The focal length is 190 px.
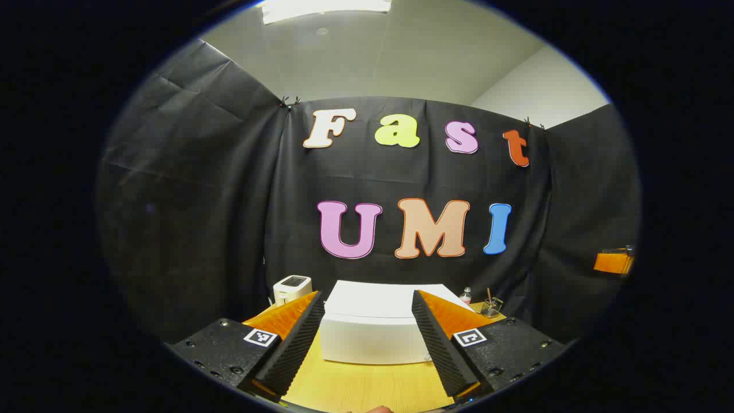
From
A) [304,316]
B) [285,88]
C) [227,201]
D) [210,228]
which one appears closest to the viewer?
[304,316]

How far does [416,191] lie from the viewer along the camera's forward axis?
0.80m

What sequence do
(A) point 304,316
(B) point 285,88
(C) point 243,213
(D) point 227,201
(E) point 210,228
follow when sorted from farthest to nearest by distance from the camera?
(B) point 285,88 → (C) point 243,213 → (D) point 227,201 → (E) point 210,228 → (A) point 304,316

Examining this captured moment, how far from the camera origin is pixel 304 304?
0.384 feet

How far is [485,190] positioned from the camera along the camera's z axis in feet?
2.54

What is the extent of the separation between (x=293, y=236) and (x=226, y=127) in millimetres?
685

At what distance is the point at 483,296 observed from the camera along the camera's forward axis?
2.449 feet

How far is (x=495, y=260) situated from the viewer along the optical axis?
75.0 cm

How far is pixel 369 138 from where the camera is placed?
0.89 meters

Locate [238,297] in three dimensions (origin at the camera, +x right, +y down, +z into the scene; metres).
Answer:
(-0.607, 0.483, 0.610)

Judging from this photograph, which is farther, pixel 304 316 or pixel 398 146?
pixel 398 146

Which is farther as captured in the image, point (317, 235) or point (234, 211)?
point (317, 235)

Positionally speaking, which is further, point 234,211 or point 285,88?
point 285,88

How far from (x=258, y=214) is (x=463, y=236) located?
39.89 inches

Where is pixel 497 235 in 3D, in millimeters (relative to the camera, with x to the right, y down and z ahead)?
(649, 158, 743)

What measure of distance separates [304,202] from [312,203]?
0.159 ft

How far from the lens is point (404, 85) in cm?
102.4

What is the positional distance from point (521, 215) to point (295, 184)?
1225mm

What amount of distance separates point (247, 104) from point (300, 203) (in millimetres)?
672

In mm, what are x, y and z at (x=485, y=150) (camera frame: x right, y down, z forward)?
(629, -339, 796)

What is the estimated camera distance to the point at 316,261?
855 mm

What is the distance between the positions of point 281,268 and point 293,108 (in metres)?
1.17

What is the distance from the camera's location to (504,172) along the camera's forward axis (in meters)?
0.77
